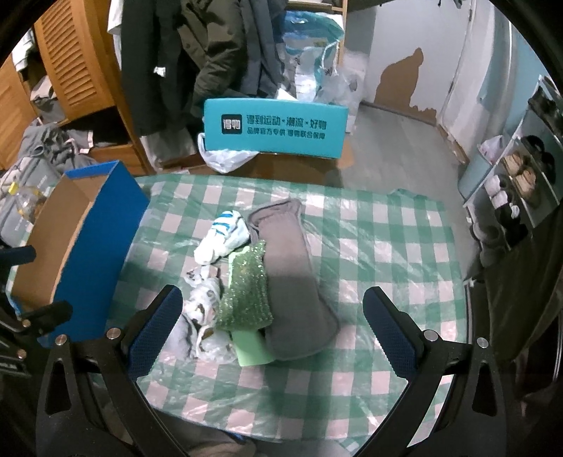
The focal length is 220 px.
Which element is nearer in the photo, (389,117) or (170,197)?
(170,197)

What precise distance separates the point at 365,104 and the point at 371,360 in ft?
5.358

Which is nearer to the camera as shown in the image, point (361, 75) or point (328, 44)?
point (328, 44)

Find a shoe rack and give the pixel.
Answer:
(521, 172)

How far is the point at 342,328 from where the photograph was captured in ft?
0.887

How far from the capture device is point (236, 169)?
575 mm

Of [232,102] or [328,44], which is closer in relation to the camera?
[328,44]

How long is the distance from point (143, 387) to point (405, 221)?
49.9 centimetres

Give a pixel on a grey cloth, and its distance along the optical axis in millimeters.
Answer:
(292, 274), 241 millimeters

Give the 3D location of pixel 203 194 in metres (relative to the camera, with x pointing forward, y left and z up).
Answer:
(0.377, 0.126, 0.059)

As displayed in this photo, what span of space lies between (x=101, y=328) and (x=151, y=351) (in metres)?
0.294

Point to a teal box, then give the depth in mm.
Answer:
(276,128), 476 mm

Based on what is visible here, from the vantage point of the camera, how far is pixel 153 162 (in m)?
0.765

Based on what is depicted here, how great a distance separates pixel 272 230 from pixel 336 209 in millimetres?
145

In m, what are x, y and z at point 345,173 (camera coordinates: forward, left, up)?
(0.936, -0.335, 0.248)

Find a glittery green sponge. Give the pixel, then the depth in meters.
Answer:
(246, 295), 0.242 meters

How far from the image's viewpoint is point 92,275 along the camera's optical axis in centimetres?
22.6

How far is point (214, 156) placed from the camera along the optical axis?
52.2cm

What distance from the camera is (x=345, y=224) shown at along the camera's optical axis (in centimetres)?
34.8

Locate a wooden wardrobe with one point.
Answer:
(76, 60)

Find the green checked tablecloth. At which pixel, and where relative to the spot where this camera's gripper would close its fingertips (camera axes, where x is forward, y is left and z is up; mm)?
(380, 225), offset (212, -185, 39)

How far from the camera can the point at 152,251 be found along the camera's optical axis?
0.317 meters

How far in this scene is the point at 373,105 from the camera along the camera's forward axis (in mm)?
1298
